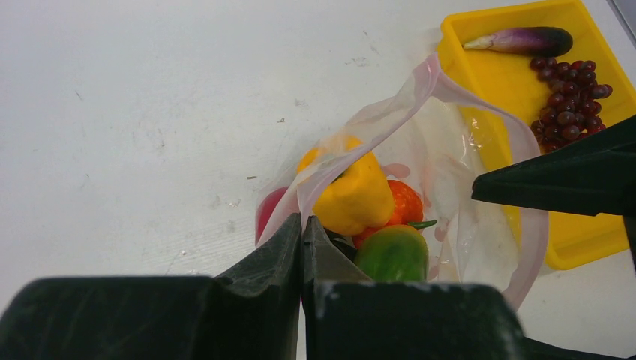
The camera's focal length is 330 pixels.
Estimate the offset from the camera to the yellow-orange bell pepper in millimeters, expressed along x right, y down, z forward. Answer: (29, 16, 245)
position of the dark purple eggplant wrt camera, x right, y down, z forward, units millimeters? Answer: (355, -224, 503)
